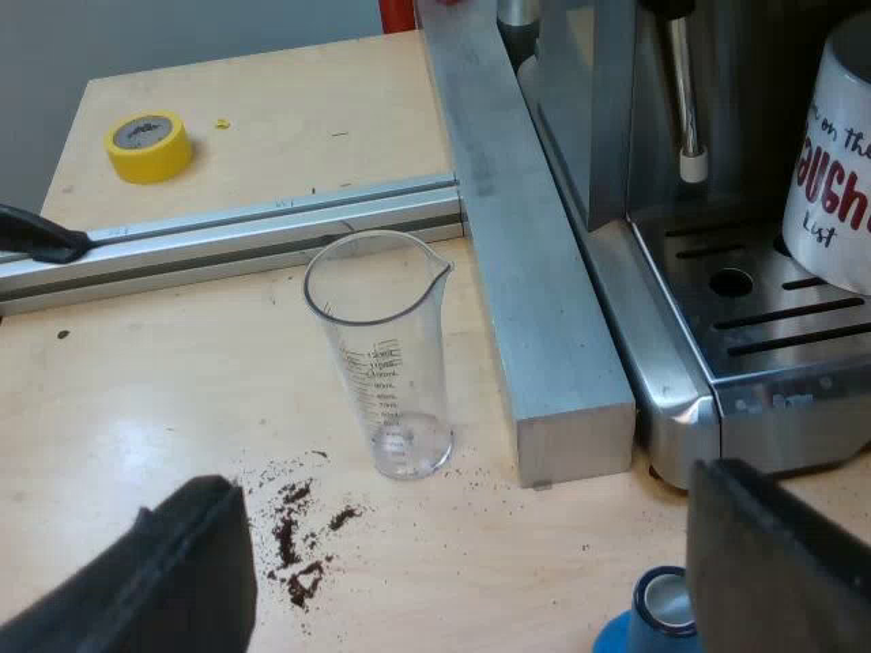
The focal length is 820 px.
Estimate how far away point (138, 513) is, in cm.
38.9
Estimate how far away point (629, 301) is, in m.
0.38
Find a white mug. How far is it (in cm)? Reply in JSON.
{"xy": [833, 177], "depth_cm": 34.1}
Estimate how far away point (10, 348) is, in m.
0.49
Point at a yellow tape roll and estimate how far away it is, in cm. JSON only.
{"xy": [150, 146], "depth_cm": 58.2}
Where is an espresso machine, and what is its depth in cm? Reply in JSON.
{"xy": [638, 109], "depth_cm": 37.5}
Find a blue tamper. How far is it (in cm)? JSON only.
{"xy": [653, 619], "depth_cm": 24.7}
